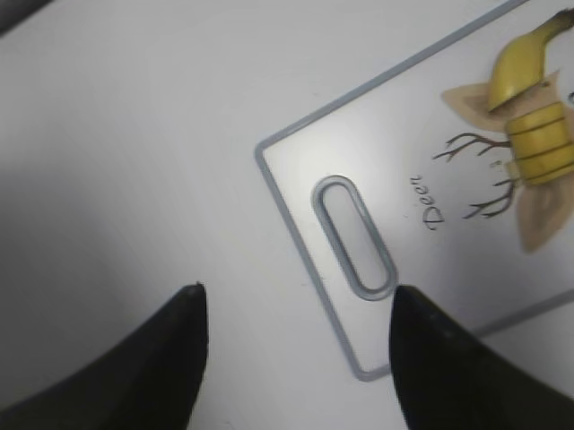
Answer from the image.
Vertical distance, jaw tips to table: 25.2 cm
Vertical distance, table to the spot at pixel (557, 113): 4.0 cm
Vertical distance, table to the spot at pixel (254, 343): 0.0 cm
